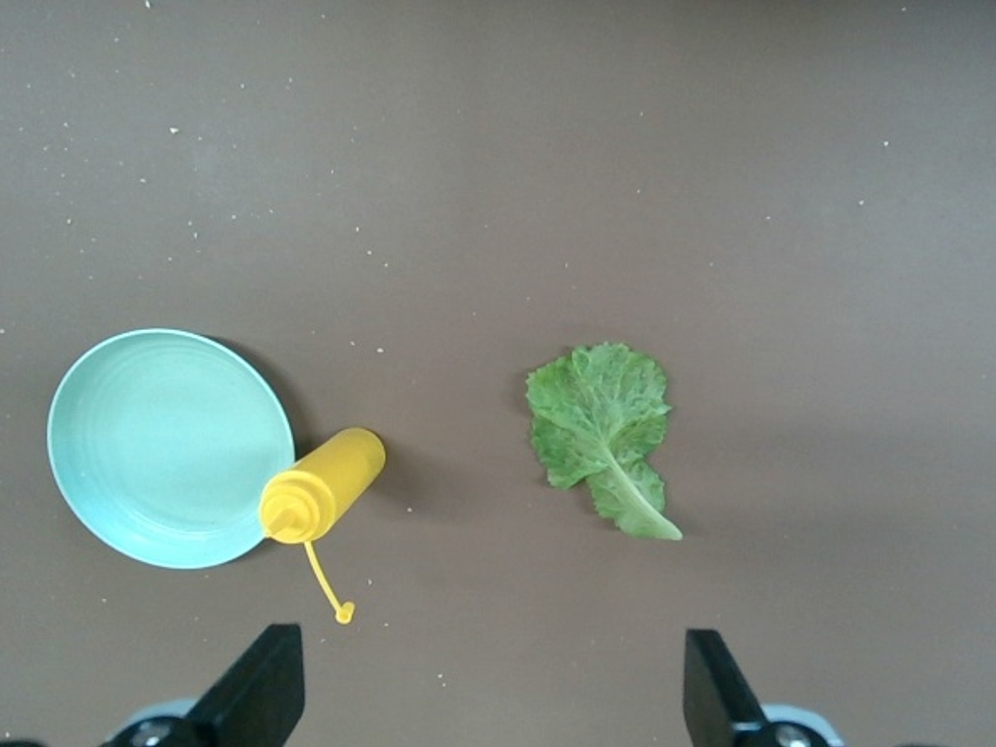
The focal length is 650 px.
How far forward along the gripper's axis does the lettuce sit relative to the gripper's fingertips?
Answer:
Counting only the direction the gripper points, the lettuce is ahead of the jaw tips by 354 mm.
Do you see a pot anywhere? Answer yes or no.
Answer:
no
Give the pixel coordinates of the mustard bottle.
Answer:
[322, 488]
